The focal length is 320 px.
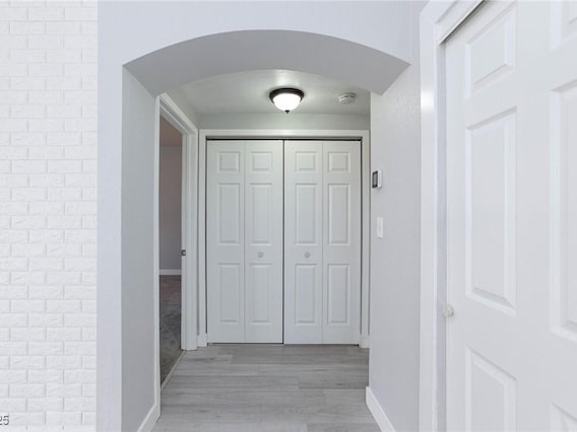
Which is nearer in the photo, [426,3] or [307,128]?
[426,3]

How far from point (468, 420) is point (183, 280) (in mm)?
2487

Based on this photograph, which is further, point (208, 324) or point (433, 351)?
point (208, 324)

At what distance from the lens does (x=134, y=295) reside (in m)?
1.66

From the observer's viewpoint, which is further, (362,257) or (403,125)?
(362,257)

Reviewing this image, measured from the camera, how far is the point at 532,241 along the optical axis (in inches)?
36.4

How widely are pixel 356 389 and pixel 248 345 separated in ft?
3.98

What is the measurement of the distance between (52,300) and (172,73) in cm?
132

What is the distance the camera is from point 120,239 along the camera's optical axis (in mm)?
1523

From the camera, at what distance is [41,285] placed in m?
1.55

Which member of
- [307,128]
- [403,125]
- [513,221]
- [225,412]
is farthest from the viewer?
[307,128]

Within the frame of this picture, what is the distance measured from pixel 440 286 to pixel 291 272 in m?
2.03

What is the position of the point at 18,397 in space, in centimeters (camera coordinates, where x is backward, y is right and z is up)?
(-154, -133, -89)

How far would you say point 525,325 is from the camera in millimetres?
943

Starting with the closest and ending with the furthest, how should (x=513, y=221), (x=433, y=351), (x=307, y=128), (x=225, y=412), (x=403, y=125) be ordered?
(x=513, y=221) < (x=433, y=351) < (x=403, y=125) < (x=225, y=412) < (x=307, y=128)

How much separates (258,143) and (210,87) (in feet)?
2.66

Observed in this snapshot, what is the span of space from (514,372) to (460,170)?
685 millimetres

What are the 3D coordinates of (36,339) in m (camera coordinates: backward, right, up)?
(-1.55, -1.24, -0.61)

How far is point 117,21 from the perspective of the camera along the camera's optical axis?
1.53 metres

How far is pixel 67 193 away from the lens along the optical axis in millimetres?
1546

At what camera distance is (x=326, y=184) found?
323 centimetres

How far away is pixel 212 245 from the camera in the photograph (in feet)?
10.5

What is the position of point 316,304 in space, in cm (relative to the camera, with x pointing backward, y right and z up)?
(-327, 28, -89)
